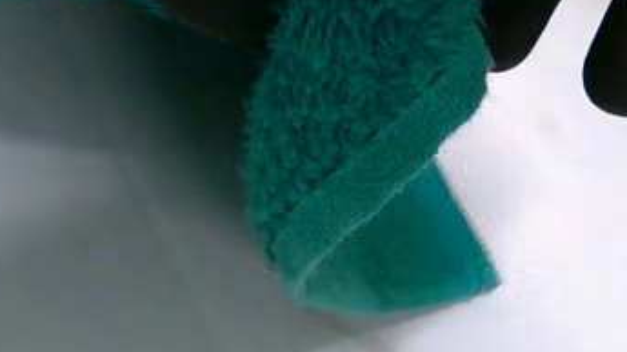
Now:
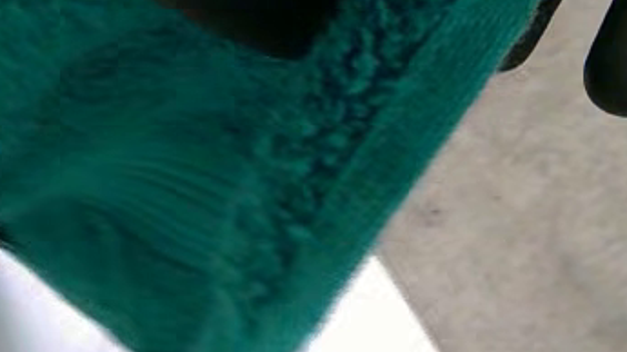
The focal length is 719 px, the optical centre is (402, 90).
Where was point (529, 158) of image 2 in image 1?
out of view
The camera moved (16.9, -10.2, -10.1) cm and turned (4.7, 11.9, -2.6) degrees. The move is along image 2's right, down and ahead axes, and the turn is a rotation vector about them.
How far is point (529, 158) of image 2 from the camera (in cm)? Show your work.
Same point in image 1: out of view, so can't triangulate
Depth by eye ≈ 66.9 cm
